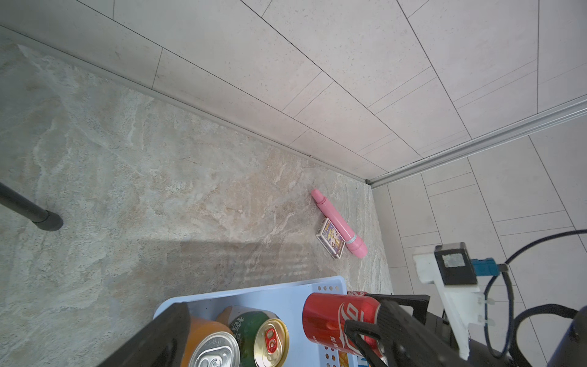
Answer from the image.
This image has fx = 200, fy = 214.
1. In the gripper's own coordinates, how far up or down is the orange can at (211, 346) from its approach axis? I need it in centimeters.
down 12.7
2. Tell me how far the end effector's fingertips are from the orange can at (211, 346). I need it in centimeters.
15.5
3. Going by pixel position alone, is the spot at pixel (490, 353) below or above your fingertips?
below
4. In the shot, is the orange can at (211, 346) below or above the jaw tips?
below
